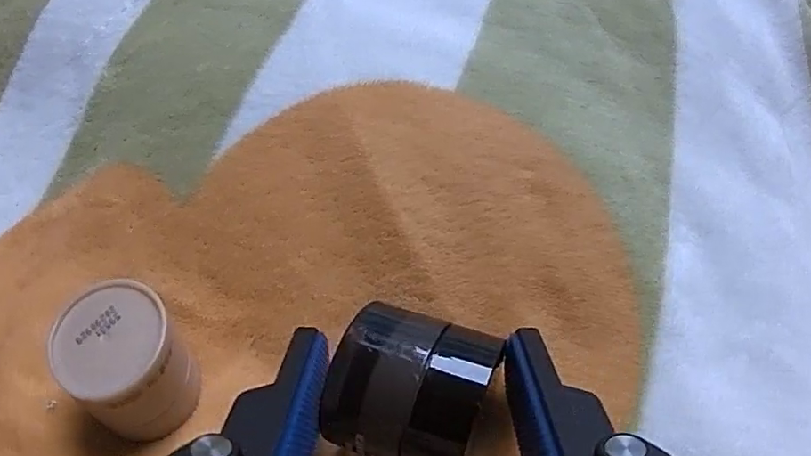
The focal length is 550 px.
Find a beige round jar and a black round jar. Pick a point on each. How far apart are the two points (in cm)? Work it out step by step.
Beige round jar: pixel (117, 364), depth ~ 10.9 cm
Black round jar: pixel (412, 401), depth ~ 10.9 cm
Difference in the image plane ~ 6.8 cm
Depth difference = 10.9 - 10.9 = 0.0 cm
Straight-line distance = sqrt(difference in the image plane**2 + depth difference**2) = sqrt(6.8**2 + 0.0**2) = 6.8 cm
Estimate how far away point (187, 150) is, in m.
0.175
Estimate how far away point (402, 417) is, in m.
0.109
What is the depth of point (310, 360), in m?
0.105
